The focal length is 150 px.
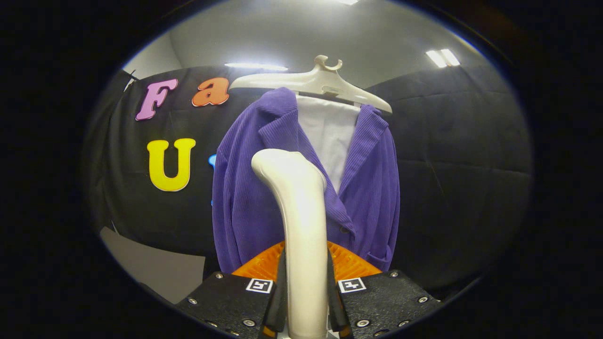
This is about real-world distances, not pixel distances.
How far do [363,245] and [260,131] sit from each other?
294 millimetres

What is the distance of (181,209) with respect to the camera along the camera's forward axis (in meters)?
0.60

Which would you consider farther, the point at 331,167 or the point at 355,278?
the point at 331,167

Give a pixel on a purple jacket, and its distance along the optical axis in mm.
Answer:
(245, 197), 204 mm

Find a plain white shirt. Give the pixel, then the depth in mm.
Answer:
(330, 136), 259 mm

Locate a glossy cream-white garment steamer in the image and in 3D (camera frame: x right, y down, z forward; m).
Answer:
[301,226], at (-0.003, 0.042, 0.107)

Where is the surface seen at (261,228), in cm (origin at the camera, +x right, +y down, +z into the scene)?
(-6.7, 9.1, 21.2)

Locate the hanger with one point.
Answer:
[321,82]

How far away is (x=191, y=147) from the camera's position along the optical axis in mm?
641

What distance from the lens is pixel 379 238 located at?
0.907 ft

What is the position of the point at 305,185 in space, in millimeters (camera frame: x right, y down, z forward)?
(0, 9, 120)

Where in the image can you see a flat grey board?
(156, 270)

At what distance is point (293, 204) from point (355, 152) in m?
0.18

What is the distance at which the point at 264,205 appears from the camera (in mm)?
215

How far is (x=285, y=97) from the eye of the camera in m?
0.21

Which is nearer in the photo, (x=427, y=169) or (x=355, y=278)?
(x=355, y=278)

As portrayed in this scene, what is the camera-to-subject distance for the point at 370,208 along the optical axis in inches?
10.37

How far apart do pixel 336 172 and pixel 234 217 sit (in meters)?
0.18

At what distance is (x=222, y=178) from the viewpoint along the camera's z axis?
210mm

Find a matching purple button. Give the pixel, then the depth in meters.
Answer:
[345, 230], 0.248 meters

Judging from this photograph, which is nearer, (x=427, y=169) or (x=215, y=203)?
(x=215, y=203)

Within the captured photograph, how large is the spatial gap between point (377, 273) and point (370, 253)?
0.26 meters

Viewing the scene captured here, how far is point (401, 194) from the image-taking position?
2.236 feet
